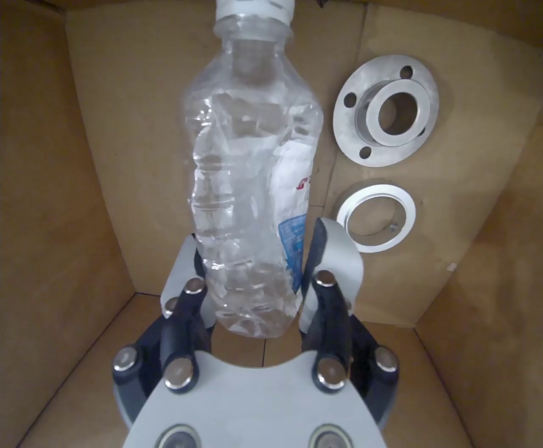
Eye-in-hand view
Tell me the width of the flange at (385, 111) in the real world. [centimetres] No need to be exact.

6 cm

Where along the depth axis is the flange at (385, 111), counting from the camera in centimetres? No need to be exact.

11 cm

